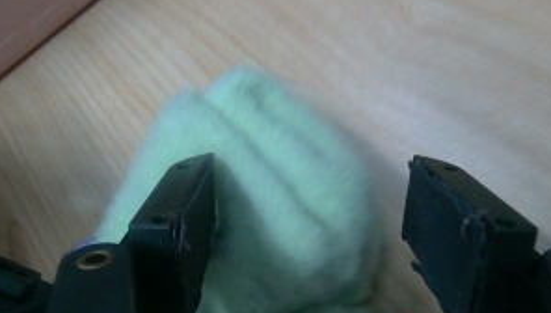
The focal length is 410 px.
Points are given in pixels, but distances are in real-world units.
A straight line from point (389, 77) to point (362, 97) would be 1.3 centimeters long.
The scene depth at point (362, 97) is 15.0 centimeters.
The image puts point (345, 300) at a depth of 9.8 centimeters.
